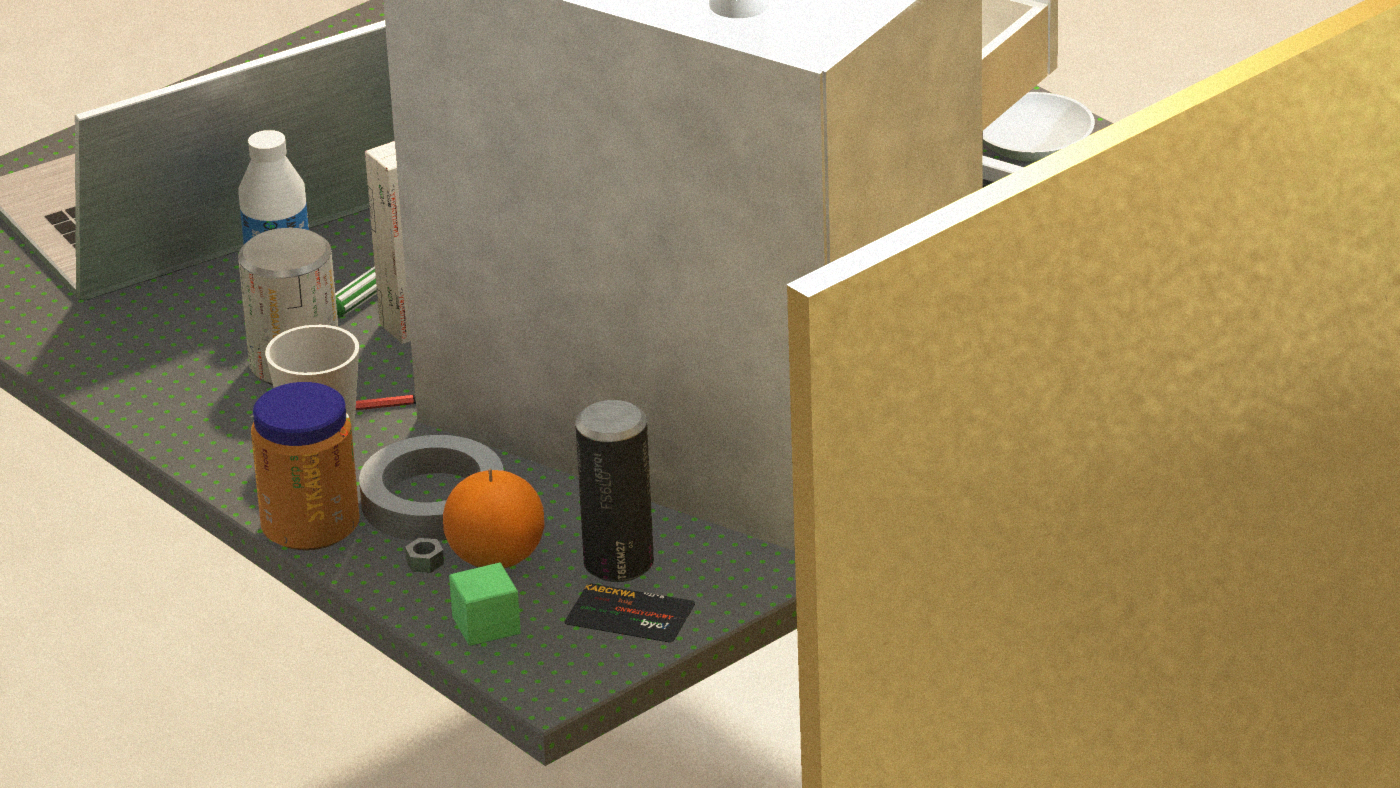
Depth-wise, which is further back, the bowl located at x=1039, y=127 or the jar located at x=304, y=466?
the bowl
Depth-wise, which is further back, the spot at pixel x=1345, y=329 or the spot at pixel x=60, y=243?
the spot at pixel x=60, y=243
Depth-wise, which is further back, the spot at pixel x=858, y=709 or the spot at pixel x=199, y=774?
the spot at pixel x=199, y=774
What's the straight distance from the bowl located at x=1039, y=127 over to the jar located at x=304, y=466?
about 85 cm
